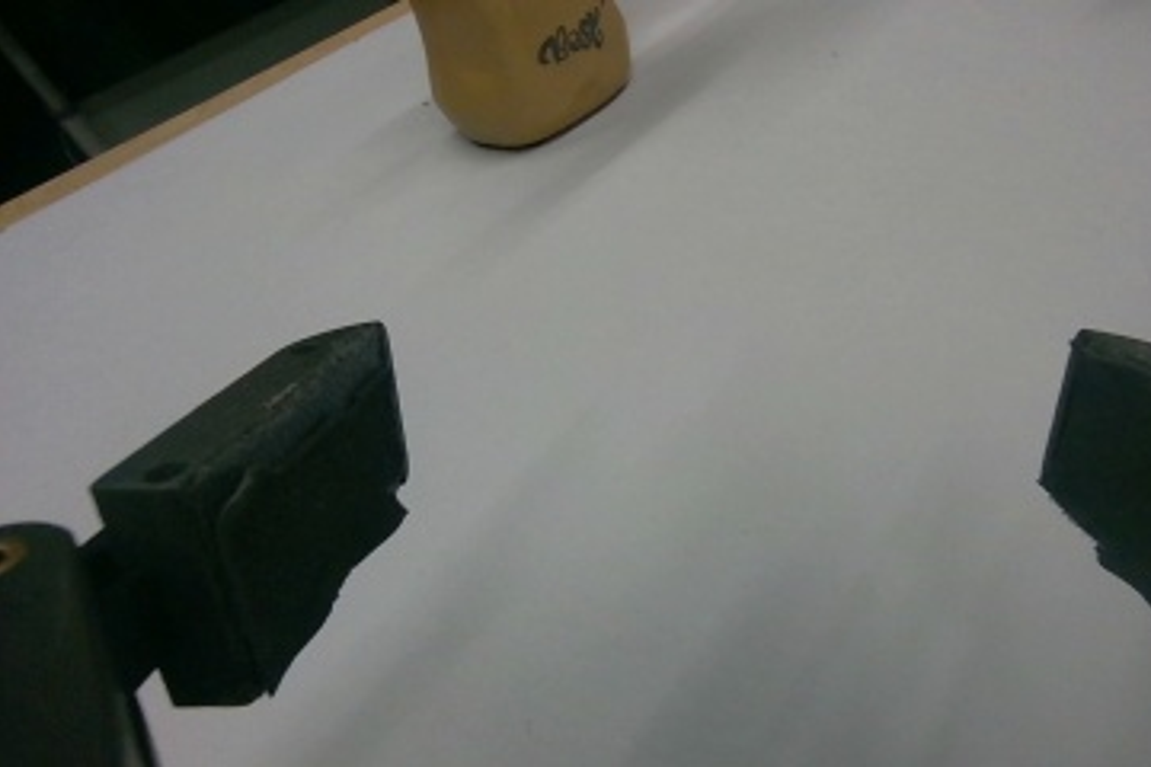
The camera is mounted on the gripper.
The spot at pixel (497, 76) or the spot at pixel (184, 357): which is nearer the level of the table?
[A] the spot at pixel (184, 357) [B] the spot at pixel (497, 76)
[A]

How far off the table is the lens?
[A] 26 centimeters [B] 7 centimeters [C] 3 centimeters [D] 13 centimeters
[D]

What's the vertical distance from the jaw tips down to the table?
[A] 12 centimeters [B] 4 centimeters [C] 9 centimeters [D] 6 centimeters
[B]

